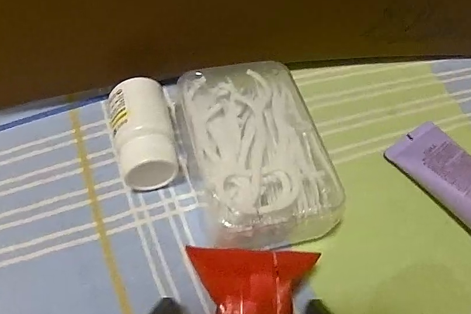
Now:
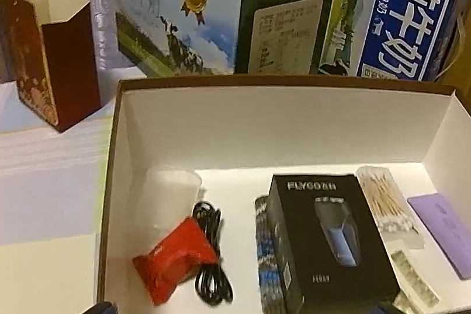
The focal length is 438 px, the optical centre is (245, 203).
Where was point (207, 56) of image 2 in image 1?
out of view
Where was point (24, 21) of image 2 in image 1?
out of view
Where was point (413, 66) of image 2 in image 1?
out of view
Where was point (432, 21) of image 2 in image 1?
out of view
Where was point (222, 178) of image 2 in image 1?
out of view
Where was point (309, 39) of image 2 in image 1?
out of view
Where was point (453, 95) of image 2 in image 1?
out of view
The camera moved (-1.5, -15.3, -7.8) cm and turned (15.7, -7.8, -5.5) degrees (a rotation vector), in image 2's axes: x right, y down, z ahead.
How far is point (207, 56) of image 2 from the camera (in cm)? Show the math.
Match in image 1: out of view, so can't triangulate
Estimated depth ≈ 42.8 cm
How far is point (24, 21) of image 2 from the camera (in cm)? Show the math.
Match in image 1: out of view, so can't triangulate
Estimated depth ≈ 38.3 cm
